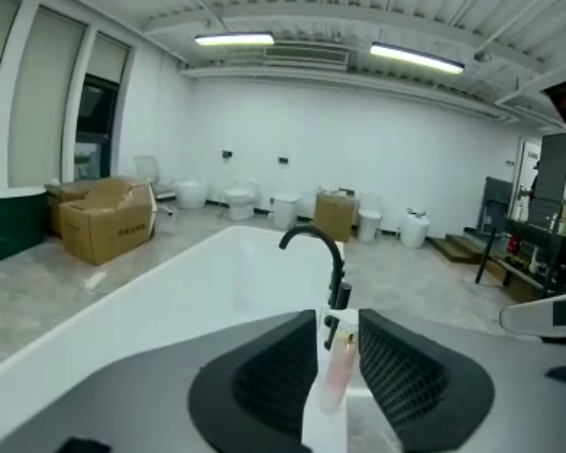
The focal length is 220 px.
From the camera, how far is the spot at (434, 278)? 81.3 inches
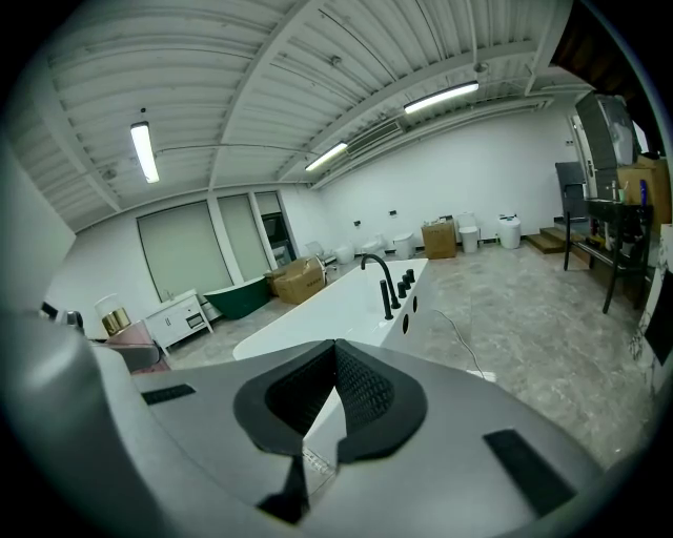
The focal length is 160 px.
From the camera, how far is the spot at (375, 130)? 102.9 inches
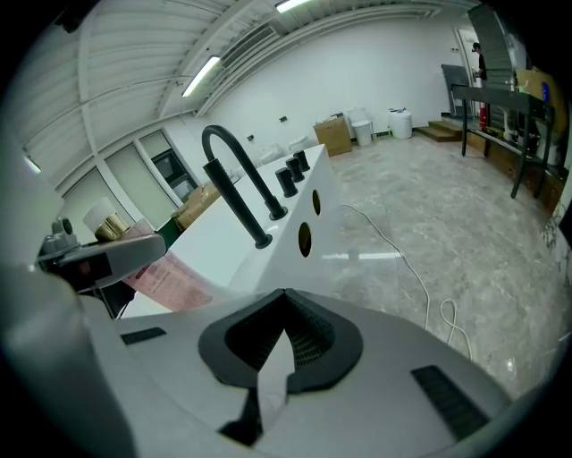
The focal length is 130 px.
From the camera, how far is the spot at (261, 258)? 10.2 inches
